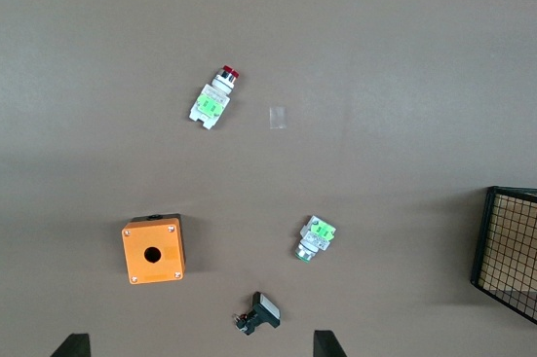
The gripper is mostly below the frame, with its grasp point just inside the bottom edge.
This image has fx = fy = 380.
### Robot, how far forward along the tool axis is the orange box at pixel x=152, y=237 from your fingertips?
[a] 1262 millimeters [b] 324 millimeters [c] 640 millimeters [d] 164 millimeters
b

### In order to align with the orange box, should the arm translate left or right?
[a] left [b] right
a

